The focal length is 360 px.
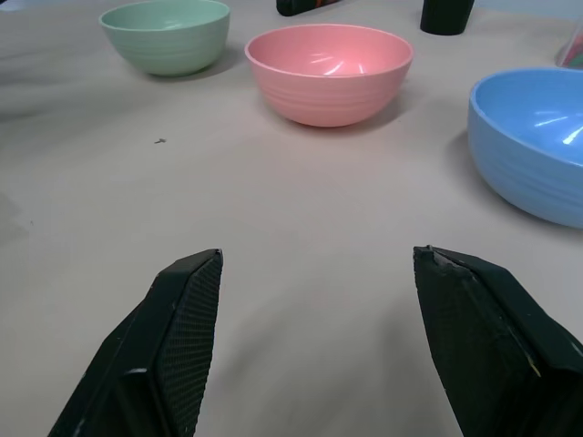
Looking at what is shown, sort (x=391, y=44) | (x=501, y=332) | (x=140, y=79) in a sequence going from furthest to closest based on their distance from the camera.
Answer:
(x=140, y=79), (x=391, y=44), (x=501, y=332)

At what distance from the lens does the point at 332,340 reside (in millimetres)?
146

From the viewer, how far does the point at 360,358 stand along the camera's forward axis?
139 mm

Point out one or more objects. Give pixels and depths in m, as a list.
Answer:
- blue bowl (537,150): 0.167 m

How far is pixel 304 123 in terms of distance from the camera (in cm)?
28.2

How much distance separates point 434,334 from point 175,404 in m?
0.060

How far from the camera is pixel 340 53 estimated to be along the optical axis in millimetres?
333

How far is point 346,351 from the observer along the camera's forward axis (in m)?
0.142

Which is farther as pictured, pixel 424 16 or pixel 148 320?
pixel 424 16

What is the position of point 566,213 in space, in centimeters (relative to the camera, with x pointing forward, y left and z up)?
(18.1, -14.2, 0.2)

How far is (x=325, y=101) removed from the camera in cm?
25.2

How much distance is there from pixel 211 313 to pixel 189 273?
0.059 ft

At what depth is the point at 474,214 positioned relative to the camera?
0.214 m

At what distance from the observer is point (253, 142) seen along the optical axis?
280mm

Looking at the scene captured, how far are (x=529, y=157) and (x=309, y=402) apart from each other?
0.499 feet

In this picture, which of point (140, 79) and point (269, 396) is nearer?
point (269, 396)

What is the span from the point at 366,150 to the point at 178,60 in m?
0.213

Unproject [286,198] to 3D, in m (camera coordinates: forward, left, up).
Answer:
(0.230, 0.000, 0.013)
